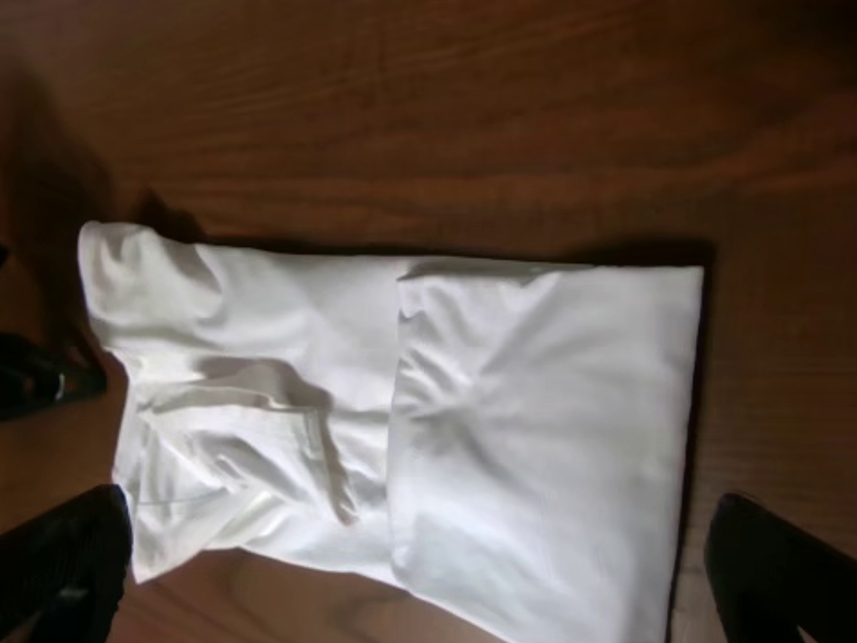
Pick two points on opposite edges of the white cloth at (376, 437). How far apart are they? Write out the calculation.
True size ≈ 17.3 cm
Endpoints: (366, 574), (390, 259)
Apparent size = √((390 - 366)² + (574 - 259)²) = 316 px
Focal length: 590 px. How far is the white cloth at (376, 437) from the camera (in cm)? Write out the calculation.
Depth = focal length × true size / apparent size = 590 × 17.3 / 316 = 32.3 cm
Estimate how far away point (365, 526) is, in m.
0.320
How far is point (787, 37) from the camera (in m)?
0.226
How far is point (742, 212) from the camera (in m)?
0.235
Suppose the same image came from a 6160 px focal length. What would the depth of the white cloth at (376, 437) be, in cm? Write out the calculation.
Depth = focal length × true size / apparent size = 6160 × 17.3 / 316 = 337.2 cm
